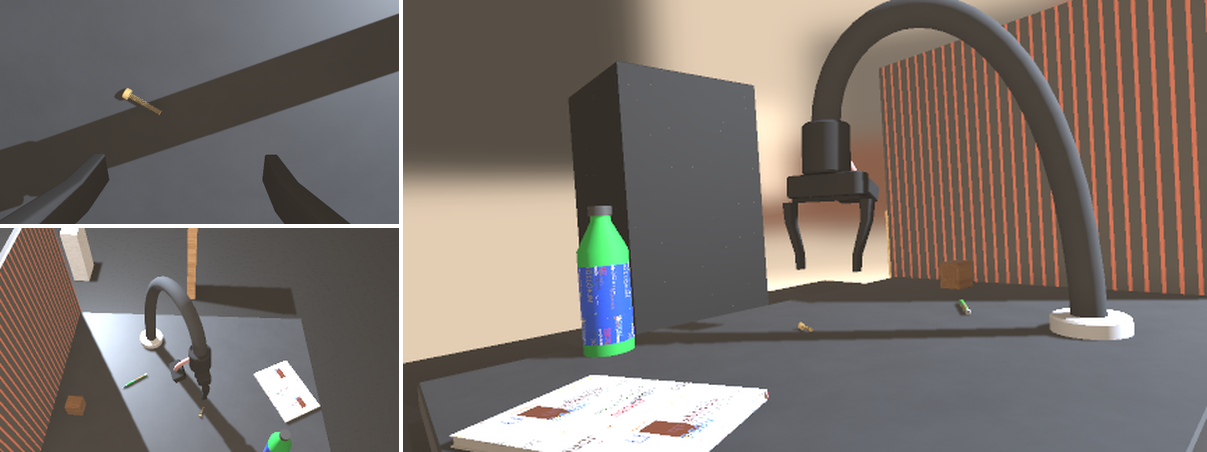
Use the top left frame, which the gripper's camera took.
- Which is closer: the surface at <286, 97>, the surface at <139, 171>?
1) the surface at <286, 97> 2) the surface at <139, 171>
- 1
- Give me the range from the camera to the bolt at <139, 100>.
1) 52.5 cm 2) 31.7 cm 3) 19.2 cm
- 3
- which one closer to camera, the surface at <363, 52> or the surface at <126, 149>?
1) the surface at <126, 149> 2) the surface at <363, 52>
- 2
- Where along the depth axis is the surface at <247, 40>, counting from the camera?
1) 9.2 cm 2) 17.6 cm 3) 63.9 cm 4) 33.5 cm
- 2
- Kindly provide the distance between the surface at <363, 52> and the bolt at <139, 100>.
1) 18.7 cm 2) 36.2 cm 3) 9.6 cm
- 1
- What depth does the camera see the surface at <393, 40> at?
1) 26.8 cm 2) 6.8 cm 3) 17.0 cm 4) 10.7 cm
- 3
